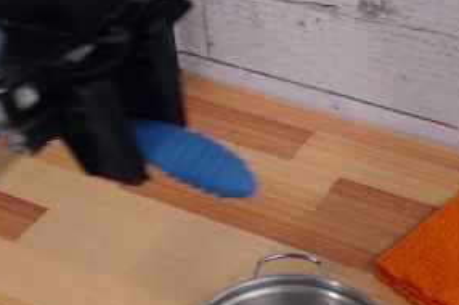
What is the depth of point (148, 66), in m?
0.37
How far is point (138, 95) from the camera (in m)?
0.39
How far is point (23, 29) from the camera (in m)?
0.35
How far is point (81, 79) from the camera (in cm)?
34.2
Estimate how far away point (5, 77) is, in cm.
32.4
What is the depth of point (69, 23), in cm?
33.3
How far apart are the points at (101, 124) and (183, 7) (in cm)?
6.9
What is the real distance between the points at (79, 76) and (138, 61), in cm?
3.3
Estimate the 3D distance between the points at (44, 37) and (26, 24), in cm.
1.2
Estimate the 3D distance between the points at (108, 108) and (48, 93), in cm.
2.1
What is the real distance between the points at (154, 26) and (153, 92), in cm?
2.8
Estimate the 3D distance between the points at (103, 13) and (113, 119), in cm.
3.7
